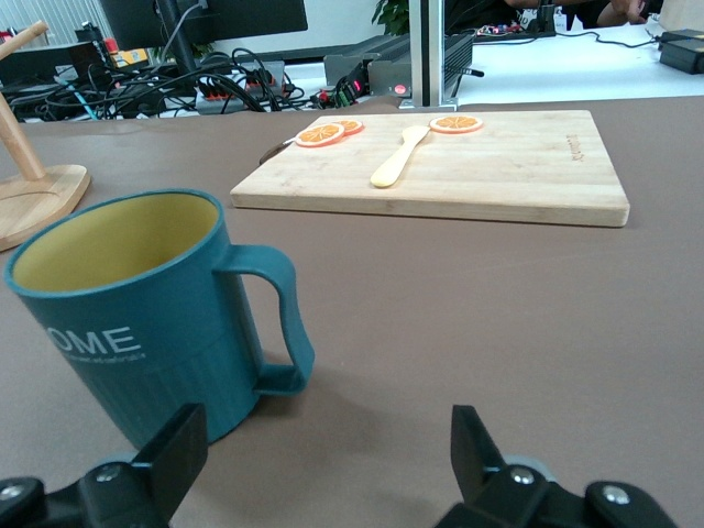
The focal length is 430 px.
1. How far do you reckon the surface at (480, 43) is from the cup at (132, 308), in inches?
46.2 inches
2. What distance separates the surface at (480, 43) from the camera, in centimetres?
108.0 centimetres
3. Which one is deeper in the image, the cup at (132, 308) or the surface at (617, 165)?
The surface at (617, 165)
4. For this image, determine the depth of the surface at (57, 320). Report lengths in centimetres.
14.6 centimetres
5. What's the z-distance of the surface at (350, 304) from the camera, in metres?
0.270 metres
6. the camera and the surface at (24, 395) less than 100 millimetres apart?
Nope
